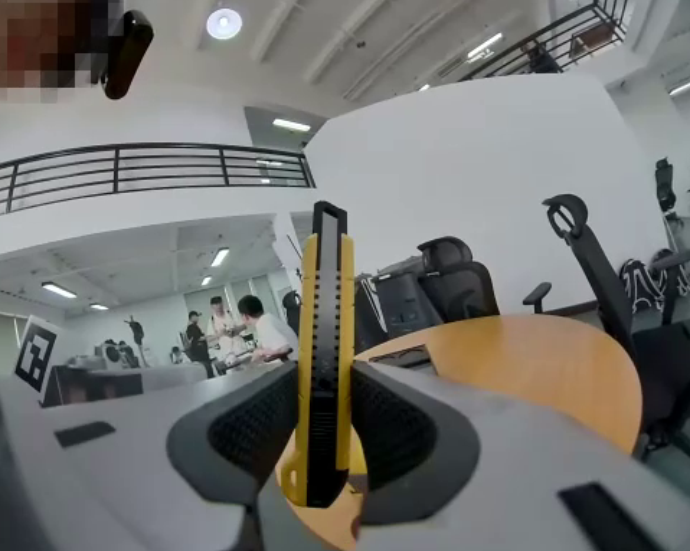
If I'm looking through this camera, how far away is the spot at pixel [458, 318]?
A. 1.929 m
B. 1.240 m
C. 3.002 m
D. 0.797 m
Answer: B
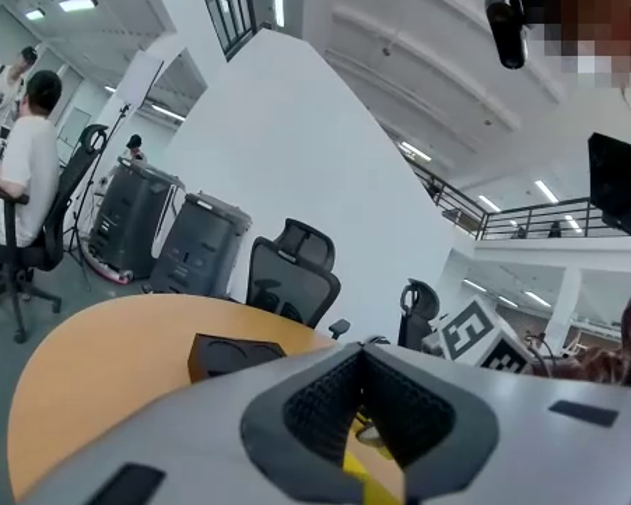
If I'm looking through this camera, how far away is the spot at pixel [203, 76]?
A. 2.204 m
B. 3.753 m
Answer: A
